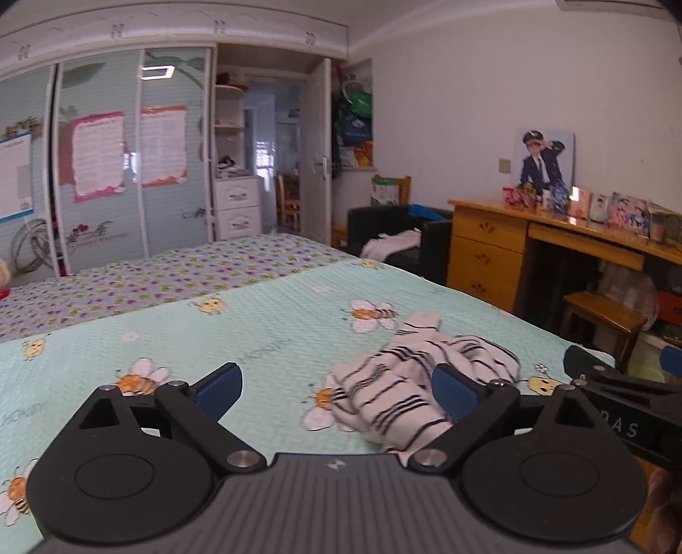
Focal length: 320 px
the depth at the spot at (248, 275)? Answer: 105.8 cm.
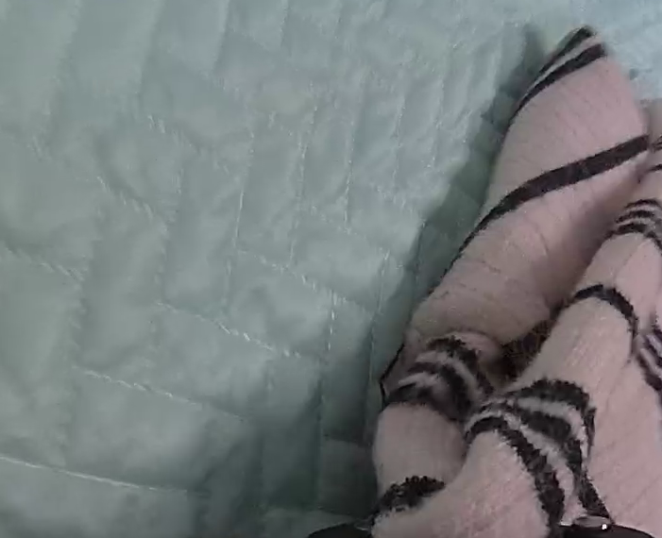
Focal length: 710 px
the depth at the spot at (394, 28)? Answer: 20.6 cm.
